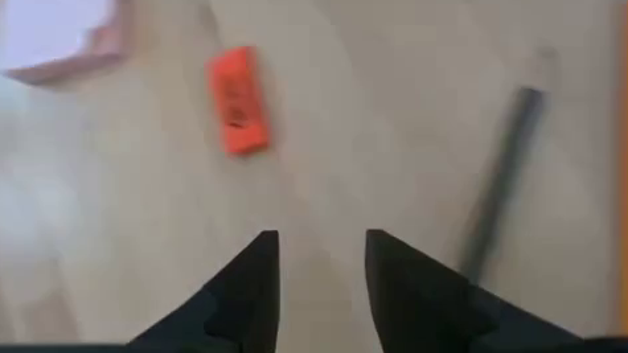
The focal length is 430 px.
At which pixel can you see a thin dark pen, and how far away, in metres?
[500, 192], 0.165 metres

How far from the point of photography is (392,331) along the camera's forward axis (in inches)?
3.50

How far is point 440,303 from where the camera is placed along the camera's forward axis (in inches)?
2.78

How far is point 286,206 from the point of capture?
0.625ft

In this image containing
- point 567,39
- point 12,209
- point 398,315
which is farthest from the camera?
point 12,209

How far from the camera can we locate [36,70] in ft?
0.776

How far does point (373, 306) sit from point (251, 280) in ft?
0.119

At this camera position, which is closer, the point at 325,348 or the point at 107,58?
the point at 325,348

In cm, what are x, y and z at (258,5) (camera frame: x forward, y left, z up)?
(20.6, 2.7, 8.2)

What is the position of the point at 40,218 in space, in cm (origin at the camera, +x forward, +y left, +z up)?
(23.7, 15.8, -2.4)

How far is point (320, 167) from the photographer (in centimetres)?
18.8

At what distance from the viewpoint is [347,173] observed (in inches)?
7.24

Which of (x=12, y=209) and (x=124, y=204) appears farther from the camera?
(x=12, y=209)

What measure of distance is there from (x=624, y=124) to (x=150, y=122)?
0.670 ft

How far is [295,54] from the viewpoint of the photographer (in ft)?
0.646

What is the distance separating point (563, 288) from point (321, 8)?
0.149 meters

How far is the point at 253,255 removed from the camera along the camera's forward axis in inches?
3.51

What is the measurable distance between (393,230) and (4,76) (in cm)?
25.8
